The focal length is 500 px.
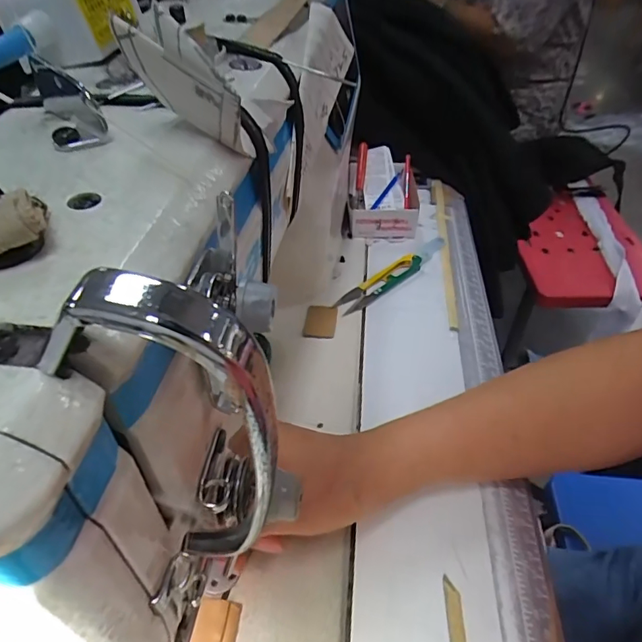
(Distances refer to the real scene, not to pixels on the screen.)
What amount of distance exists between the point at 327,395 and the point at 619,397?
18.7 centimetres

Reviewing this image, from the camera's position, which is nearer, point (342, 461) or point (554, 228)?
point (342, 461)

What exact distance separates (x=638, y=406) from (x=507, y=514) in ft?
0.328

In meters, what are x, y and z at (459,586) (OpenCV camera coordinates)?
(0.075, 0.144, 0.271)

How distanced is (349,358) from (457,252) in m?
0.185

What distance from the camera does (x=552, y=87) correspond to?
1163 mm

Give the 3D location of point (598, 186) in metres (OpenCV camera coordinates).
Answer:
(0.642, -0.311, 1.158)

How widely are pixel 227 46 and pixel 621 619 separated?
1.585 ft

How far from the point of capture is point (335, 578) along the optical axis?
0.903 ft

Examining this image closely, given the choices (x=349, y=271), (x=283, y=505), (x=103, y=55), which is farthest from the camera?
(x=349, y=271)

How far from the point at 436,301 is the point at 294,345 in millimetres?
132

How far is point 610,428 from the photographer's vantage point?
30.0 centimetres

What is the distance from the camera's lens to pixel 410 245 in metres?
0.506

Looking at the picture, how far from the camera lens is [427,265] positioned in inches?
18.56

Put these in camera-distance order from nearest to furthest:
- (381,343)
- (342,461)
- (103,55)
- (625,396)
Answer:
(103,55)
(342,461)
(625,396)
(381,343)

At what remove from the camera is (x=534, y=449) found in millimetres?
296

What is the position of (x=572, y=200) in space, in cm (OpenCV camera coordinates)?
(56.6, -27.1, 112.5)

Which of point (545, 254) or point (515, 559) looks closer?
point (515, 559)

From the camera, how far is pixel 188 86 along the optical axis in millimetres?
139

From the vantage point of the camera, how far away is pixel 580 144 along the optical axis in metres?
1.161

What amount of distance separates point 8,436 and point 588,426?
30.8 cm

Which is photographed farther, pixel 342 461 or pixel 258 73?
pixel 342 461

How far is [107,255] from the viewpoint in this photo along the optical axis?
0.114 meters
